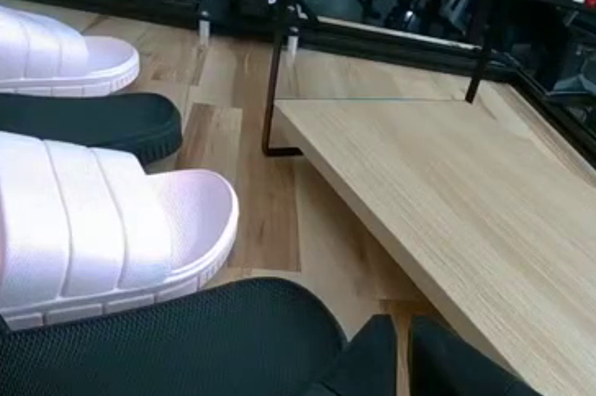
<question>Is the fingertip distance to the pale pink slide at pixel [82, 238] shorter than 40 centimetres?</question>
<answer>Yes.</answer>
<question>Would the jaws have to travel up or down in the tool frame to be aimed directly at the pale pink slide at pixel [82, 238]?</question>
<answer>Down.</answer>
